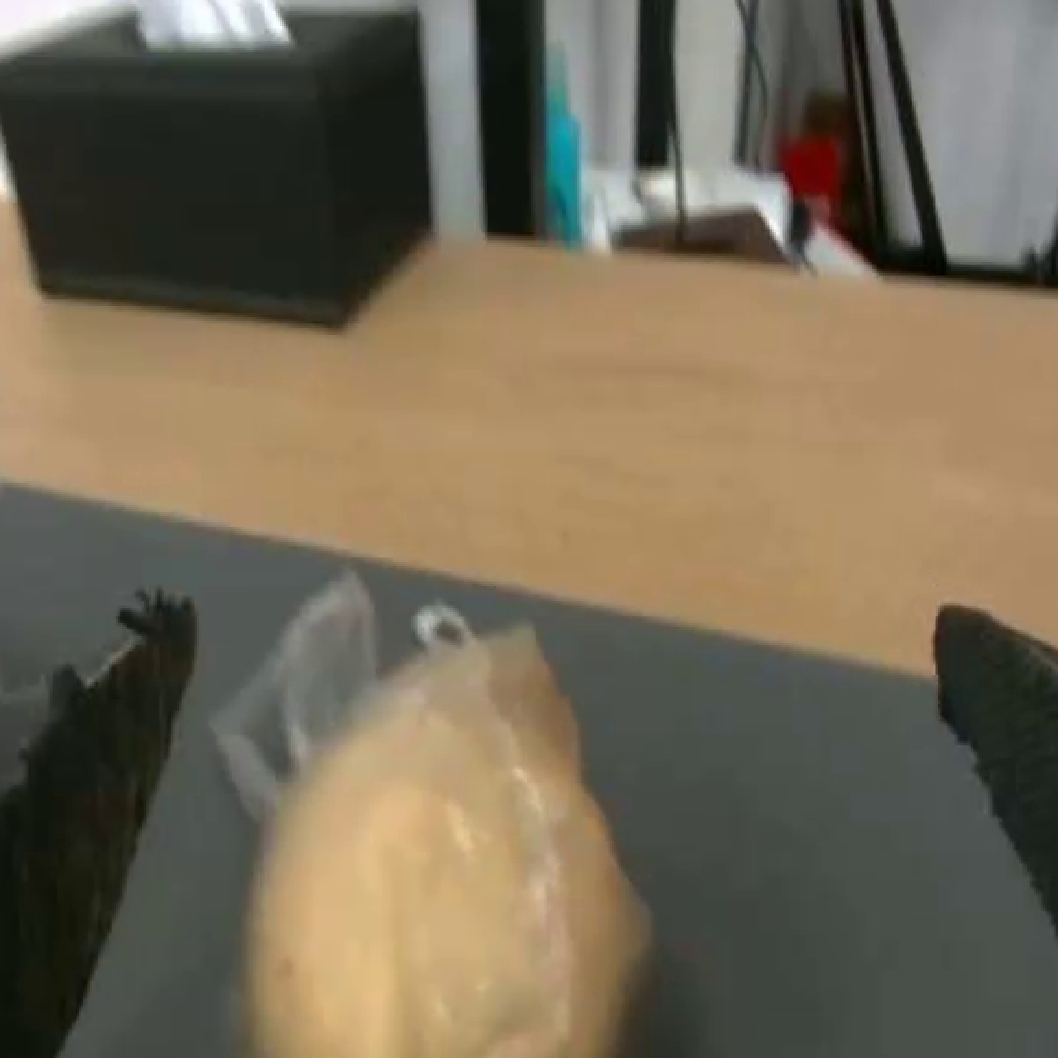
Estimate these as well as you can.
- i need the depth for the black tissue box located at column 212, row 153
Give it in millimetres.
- about 431 millimetres
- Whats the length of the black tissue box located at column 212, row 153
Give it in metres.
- about 0.220 metres
